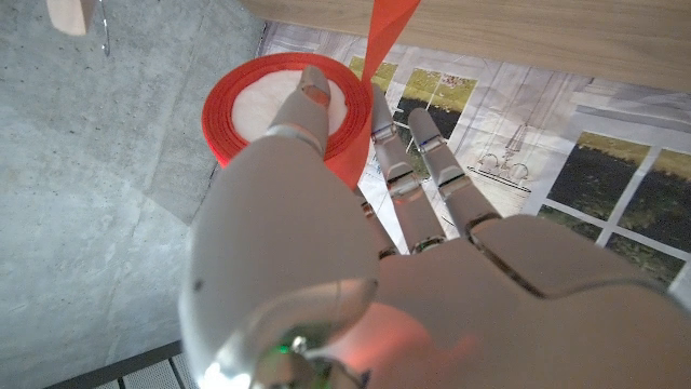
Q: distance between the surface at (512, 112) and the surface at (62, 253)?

135.1 cm

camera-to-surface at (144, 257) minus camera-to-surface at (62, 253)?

20.5 cm

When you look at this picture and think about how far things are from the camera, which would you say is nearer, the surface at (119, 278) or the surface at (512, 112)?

the surface at (512, 112)

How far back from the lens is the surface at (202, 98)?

92.3 cm

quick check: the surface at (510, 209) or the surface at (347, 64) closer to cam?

the surface at (510, 209)

